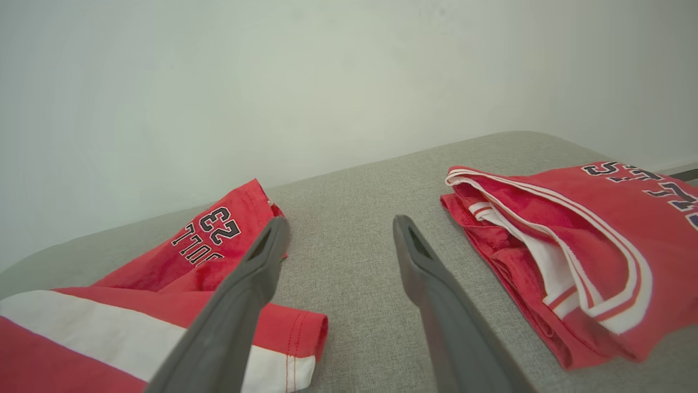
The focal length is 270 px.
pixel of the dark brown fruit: no dark brown fruit in this image
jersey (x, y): column 573, row 234
